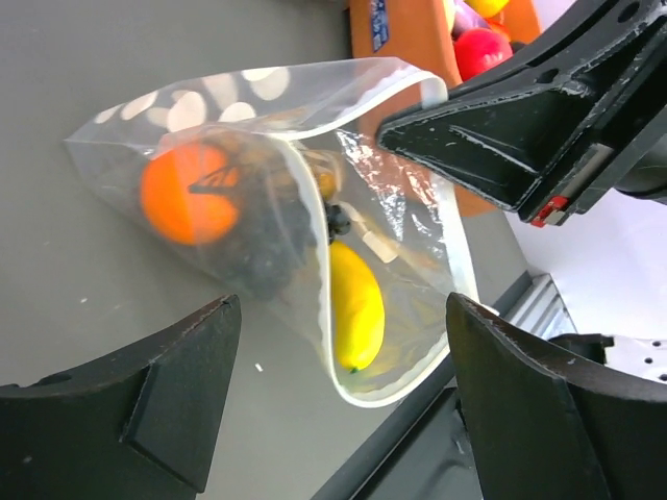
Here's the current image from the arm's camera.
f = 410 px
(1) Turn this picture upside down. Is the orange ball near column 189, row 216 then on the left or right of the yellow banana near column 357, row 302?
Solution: Right
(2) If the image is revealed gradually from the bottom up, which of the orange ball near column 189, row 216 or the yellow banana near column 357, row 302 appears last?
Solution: The orange ball
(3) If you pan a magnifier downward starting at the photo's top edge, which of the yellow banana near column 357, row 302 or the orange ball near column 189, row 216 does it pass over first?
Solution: The orange ball
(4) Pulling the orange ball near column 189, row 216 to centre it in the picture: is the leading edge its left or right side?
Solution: Right
